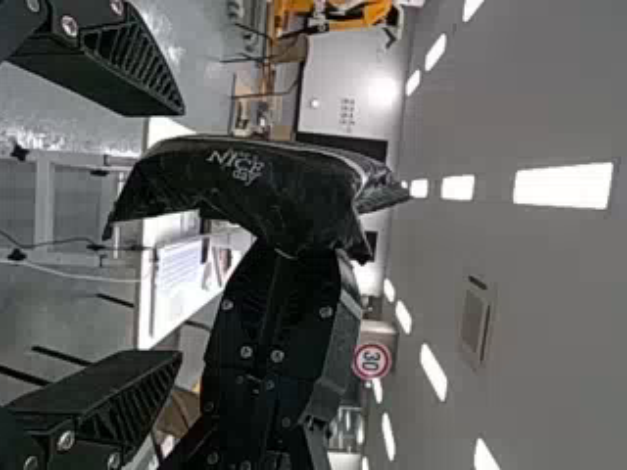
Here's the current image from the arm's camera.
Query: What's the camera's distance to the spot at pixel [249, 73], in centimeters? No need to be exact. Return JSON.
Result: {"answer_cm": 496}
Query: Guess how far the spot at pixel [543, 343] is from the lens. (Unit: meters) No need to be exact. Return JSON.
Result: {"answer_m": 2.85}
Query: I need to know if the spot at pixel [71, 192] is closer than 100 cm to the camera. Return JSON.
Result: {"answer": false}
